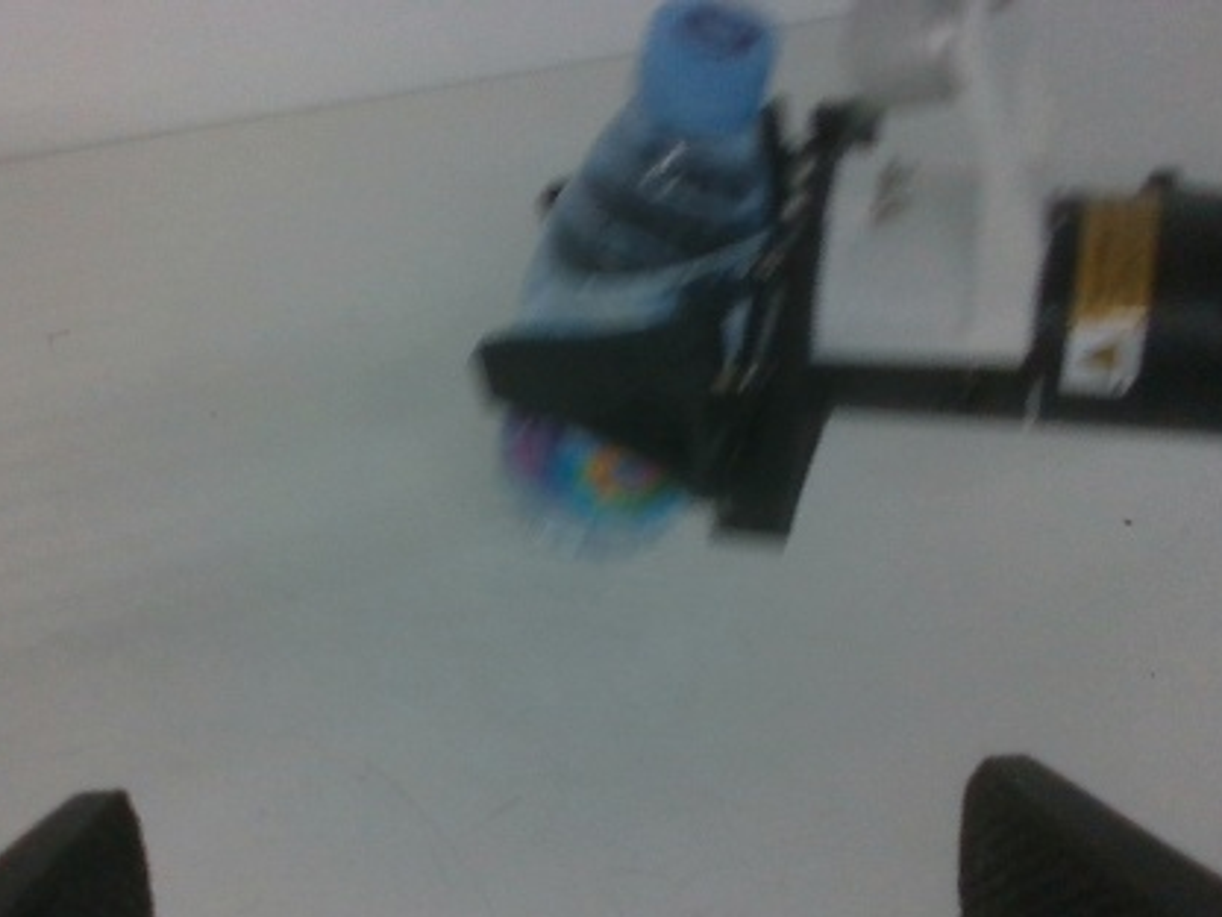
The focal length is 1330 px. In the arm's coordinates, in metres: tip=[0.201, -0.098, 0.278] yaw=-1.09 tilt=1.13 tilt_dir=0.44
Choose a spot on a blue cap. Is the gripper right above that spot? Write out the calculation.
Blue cap: pixel (712, 45)
Spot straight below the gripper: below the picture
Offset right in the picture: about 0.054 m
Offset up in the picture: about 0.268 m
Picture right, in the arm's axes = (cos(yaw), sin(yaw)) = (cos(-1.09), sin(-1.09)) = (0.462, -0.887)
Picture up, in the arm's axes = (-sin(yaw), cos(yaw)) = (0.887, 0.462)
Move = offset right * picture right + offset up * picture up = 0.054 * (0.462, -0.887) + 0.268 * (0.887, 0.462) = (0.263, 0.076) m
New position = tip + move = (0.201, -0.098) + (0.263, 0.076) = (0.464, -0.022) m
Length of the move = sqrt(0.263^2 + 0.076^2) = 0.274 m
Lined up (within 0.02 m)? 0.274 >= 0.02, so no
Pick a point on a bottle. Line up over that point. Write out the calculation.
Bottle: pixel (659, 218)
Spot straight below the gripper: below the picture
Offset right in the picture: about 0.044 m
Offset up in the picture: about 0.243 m
Picture right, in the arm's axes = (cos(yaw), sin(yaw)) = (cos(-1.09), sin(-1.09)) = (0.462, -0.887)
Picture up, in the arm's axes = (-sin(yaw), cos(yaw)) = (0.887, 0.462)
Move = offset right * picture right + offset up * picture up = 0.044 * (0.462, -0.887) + 0.243 * (0.887, 0.462) = (0.236, 0.073) m
New position = tip + move = (0.201, -0.098) + (0.236, 0.073) = (0.437, -0.025) m
Length of the move = sqrt(0.236^2 + 0.073^2) = 0.247 m
Lined up before moving (within 0.02 m)? 0.247 >= 0.02, so no
